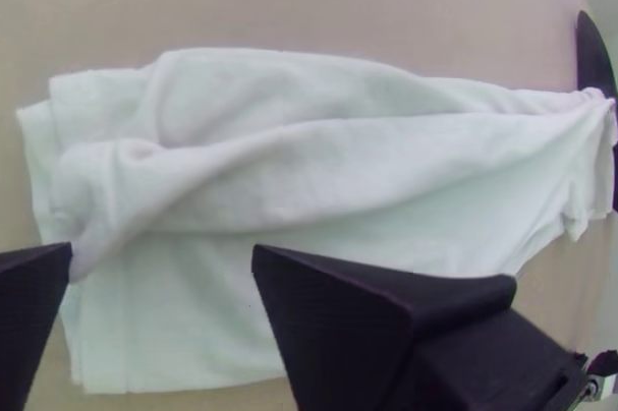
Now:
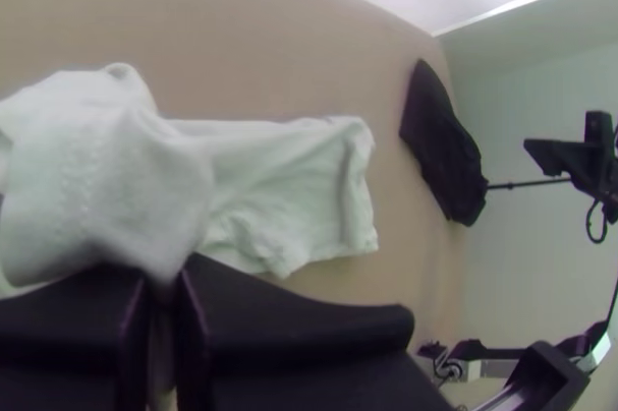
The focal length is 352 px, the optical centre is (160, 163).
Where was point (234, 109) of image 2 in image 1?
[451, 62]
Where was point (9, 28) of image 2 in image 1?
out of view
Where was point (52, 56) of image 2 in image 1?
out of view
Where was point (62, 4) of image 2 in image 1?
out of view
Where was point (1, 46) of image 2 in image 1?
out of view
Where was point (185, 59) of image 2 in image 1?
out of view
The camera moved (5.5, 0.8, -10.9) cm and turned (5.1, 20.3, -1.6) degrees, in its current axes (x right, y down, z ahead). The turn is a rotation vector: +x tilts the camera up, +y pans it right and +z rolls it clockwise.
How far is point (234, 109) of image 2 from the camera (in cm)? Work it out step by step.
Match in image 1: (451, 62)
Lens distortion: too large to triangulate
Depth by eye ≈ 34.8 cm
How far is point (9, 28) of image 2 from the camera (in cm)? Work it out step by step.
Match in image 1: out of view, so can't triangulate
Depth by eye ≈ 27.1 cm
